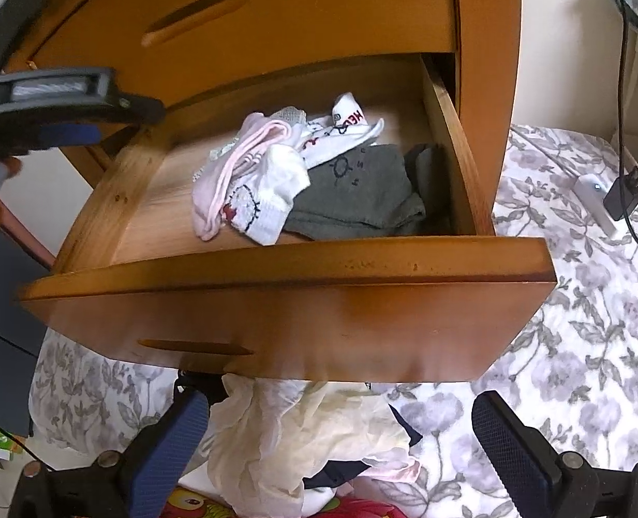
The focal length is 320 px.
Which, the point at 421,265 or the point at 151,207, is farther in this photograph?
the point at 151,207

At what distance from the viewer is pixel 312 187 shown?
235 millimetres

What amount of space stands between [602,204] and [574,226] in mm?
68

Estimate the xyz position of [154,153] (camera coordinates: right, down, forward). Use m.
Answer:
(-0.224, -0.149, 0.377)

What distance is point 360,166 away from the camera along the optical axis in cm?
23.9

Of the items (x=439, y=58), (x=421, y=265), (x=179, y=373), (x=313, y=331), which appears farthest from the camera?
(x=179, y=373)

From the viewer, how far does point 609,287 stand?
0.992ft

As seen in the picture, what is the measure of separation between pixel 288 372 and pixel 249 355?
38mm

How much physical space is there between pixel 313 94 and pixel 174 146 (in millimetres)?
214

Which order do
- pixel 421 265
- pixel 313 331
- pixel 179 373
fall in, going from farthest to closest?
pixel 179 373, pixel 313 331, pixel 421 265

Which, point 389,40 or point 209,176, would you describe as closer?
point 389,40

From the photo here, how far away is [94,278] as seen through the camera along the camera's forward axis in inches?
5.65

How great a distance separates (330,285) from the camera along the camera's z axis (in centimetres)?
10.5

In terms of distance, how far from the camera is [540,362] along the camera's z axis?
287 mm

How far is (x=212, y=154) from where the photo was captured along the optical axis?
1.027ft

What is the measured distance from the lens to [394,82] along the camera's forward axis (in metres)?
0.320

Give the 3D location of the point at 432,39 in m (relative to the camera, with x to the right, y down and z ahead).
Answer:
(0.079, -0.166, 0.182)

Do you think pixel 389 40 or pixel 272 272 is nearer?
pixel 272 272

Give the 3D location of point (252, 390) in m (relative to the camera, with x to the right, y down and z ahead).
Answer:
(-0.053, 0.100, 0.228)

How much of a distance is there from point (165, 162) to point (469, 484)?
21.34 inches

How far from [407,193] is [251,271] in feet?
0.490

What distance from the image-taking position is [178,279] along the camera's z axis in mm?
123

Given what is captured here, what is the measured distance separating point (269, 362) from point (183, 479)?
166 mm
